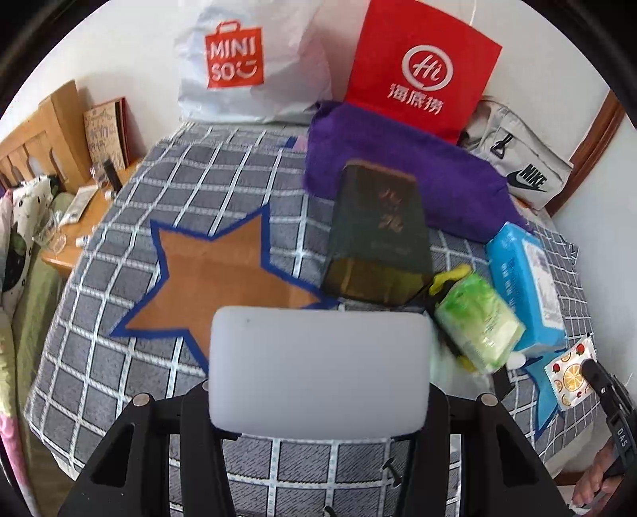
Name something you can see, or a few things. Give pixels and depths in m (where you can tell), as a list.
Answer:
- white rectangular block (319, 370): 0.054 m
- white Miniso bag (247, 60)
- dark book (378, 227): 0.175 m
- wooden nightstand (72, 223)

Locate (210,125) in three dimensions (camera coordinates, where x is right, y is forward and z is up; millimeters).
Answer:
(-165, 308, 239)

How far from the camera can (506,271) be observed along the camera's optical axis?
0.230 metres

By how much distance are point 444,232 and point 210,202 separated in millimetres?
281

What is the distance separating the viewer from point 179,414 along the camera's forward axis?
62 mm

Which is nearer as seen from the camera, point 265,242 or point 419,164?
point 265,242

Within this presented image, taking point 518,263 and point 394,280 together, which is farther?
point 518,263

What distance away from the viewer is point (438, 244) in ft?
0.868

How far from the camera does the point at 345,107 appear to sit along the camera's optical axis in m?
0.331

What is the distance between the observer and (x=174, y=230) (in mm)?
213

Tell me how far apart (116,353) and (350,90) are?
47.0 centimetres

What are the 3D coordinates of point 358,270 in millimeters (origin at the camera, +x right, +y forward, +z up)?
(31, 172, 4)

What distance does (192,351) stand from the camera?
6.60 inches

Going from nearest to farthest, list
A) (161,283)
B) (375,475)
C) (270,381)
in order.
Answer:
(270,381) → (375,475) → (161,283)

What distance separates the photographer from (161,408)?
0.209 ft

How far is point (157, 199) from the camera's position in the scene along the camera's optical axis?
229 mm

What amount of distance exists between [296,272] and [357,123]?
277mm

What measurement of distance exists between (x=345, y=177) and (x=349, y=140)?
0.142 meters
